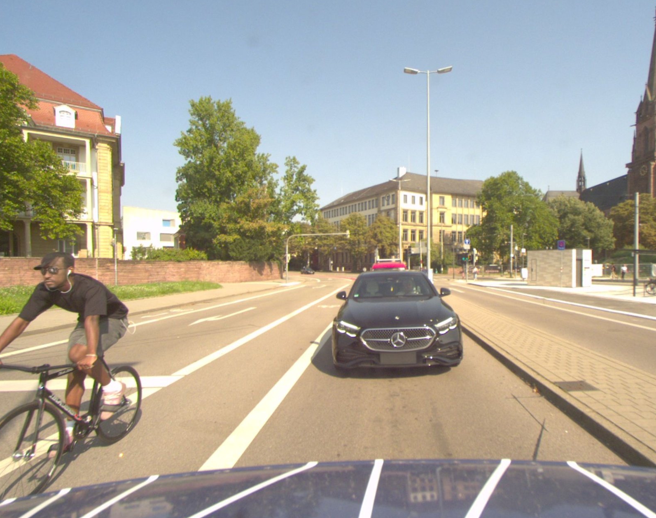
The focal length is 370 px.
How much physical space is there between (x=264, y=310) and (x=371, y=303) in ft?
29.6

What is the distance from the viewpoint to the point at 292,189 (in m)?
49.1

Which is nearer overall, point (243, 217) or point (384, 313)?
point (384, 313)

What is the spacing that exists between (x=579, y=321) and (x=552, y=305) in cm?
520

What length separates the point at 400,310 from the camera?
19.0 ft

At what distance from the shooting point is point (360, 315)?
5.71 m

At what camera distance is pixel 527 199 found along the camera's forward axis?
221 ft

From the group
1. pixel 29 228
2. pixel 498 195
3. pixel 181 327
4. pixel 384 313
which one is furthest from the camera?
pixel 498 195

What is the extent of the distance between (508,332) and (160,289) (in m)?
21.6

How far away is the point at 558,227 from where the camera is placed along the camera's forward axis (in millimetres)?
68765

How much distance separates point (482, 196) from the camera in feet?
239

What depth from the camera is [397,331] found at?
16.5 feet

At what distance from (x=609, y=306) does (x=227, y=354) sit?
14.8m

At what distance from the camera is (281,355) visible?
7.51 m

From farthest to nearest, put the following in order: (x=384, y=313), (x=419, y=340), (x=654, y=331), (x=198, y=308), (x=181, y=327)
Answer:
(x=198, y=308)
(x=181, y=327)
(x=654, y=331)
(x=384, y=313)
(x=419, y=340)

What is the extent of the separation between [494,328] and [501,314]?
12.5 ft

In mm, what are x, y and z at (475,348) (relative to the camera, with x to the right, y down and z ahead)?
(2860, 1724, 6847)

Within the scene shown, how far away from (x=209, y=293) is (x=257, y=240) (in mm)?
18540

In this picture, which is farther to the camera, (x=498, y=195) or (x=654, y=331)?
(x=498, y=195)

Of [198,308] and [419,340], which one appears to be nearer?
[419,340]

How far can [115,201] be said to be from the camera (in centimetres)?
5405

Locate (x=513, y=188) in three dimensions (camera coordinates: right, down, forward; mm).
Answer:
(36431, -13760, 69446)

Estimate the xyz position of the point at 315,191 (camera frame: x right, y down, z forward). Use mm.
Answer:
(-1284, -8406, 48296)
